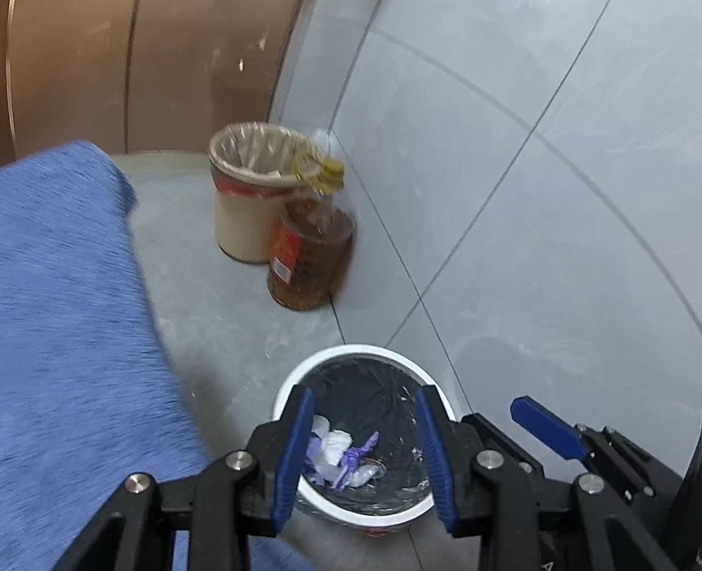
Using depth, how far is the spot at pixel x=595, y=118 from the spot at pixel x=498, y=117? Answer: Between the spot at pixel x=595, y=118 and the spot at pixel x=498, y=117, the distance is 13.6 cm.
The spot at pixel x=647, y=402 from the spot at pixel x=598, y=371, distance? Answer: In the real scene, the spot at pixel x=647, y=402 and the spot at pixel x=598, y=371 are separated by 6.1 cm, point to point.
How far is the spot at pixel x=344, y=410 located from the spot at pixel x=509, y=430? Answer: Straight-line distance, the spot at pixel x=344, y=410 to the spot at pixel x=509, y=430: 27.2 cm.
